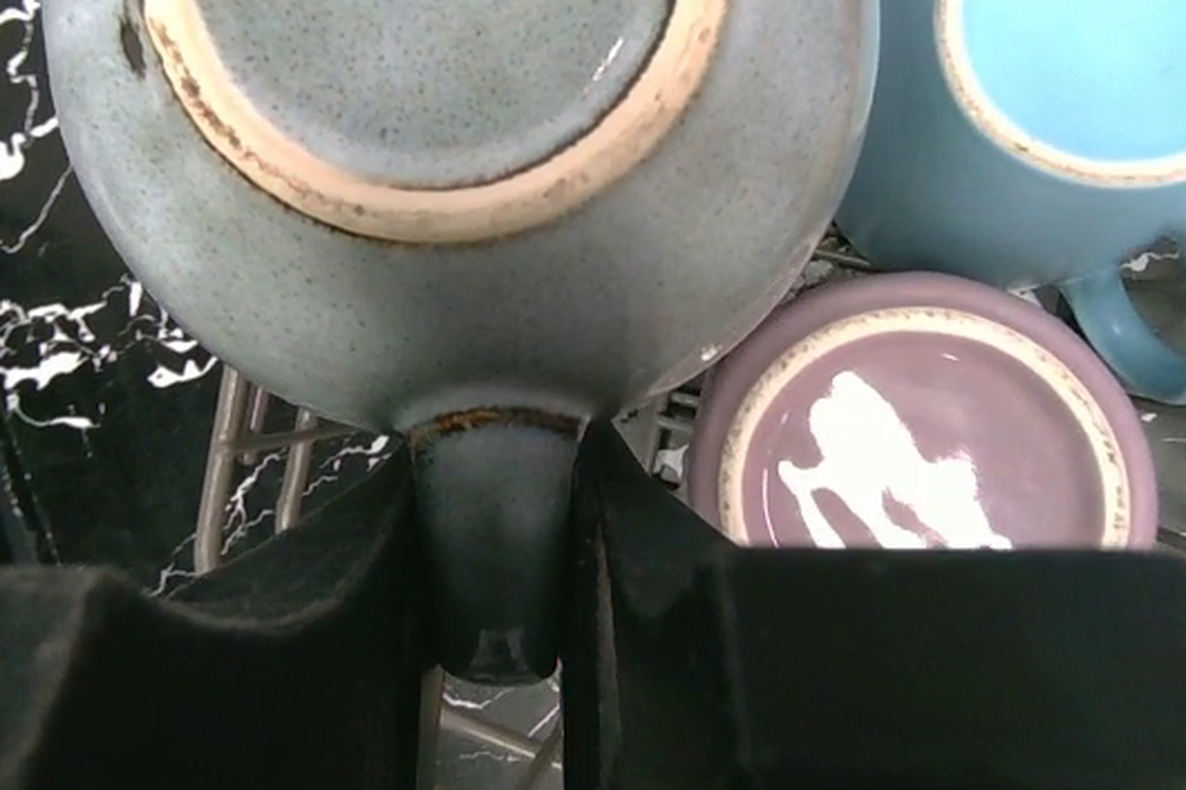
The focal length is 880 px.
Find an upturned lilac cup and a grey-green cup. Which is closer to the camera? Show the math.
Upturned lilac cup: pixel (918, 428), depth: about 15.8 cm
Grey-green cup: pixel (437, 70), depth: about 7.8 cm
Comparison: 7.8 < 15.8
Closer: grey-green cup
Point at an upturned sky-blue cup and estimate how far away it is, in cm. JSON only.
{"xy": [1075, 70], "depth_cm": 13.6}
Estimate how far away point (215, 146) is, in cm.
8.0
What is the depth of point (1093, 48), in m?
0.136
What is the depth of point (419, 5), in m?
0.077
